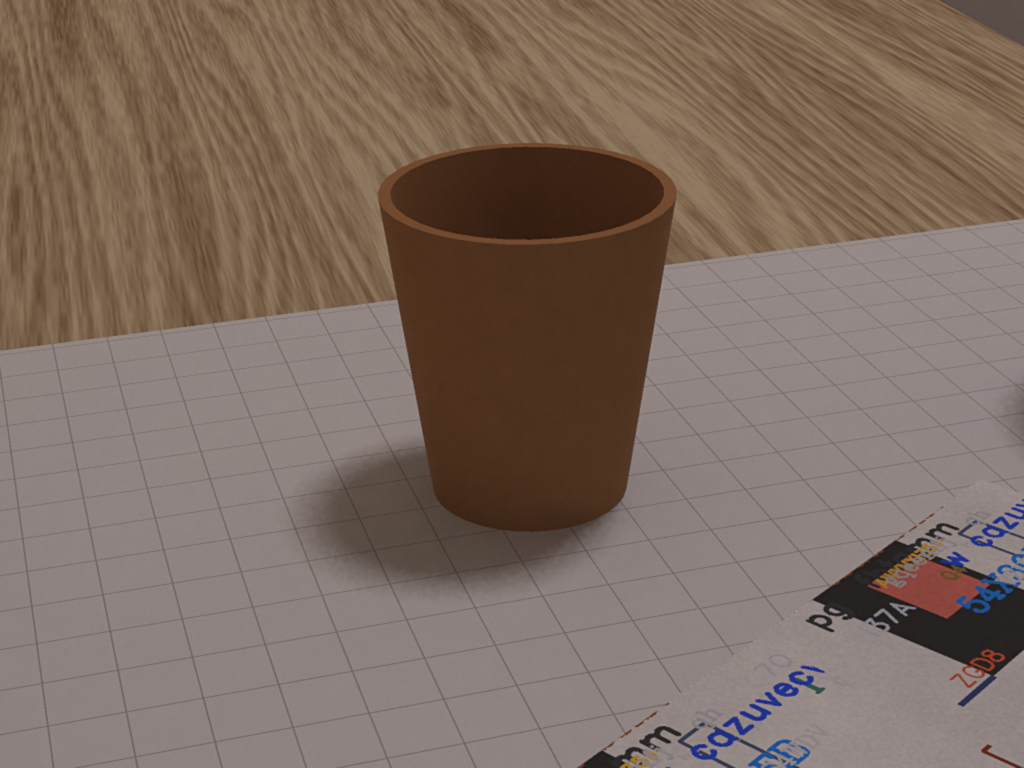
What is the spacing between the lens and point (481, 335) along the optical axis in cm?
43.6

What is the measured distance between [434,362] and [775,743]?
18.1cm

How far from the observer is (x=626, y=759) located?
28.7cm

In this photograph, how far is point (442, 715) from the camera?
1.299 feet

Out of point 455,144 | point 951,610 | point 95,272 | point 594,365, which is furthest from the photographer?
point 455,144

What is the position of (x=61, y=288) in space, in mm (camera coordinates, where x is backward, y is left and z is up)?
(-613, 148, 31)

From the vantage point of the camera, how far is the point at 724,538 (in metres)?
0.461

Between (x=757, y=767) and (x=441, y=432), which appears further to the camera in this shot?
(x=441, y=432)

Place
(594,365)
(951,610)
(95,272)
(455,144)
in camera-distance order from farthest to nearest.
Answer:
(455,144), (95,272), (594,365), (951,610)

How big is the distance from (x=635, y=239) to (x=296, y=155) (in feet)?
1.076

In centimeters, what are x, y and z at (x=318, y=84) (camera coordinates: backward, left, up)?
(-82.1, 8.5, 13.2)

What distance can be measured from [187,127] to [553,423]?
14.53 inches

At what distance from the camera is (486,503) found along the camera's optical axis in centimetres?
46.3

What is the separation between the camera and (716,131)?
0.754 m

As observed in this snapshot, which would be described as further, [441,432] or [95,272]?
[95,272]

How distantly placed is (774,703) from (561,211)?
8.37 inches

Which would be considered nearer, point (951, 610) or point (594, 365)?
point (951, 610)

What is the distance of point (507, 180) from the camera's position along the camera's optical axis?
1.592 feet

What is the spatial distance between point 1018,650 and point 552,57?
581 mm

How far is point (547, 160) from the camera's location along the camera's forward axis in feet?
1.587

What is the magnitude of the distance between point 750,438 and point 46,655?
0.650 ft

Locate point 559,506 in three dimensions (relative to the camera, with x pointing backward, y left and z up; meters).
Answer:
(-0.462, -0.012, -0.030)

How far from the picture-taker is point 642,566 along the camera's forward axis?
1.475ft
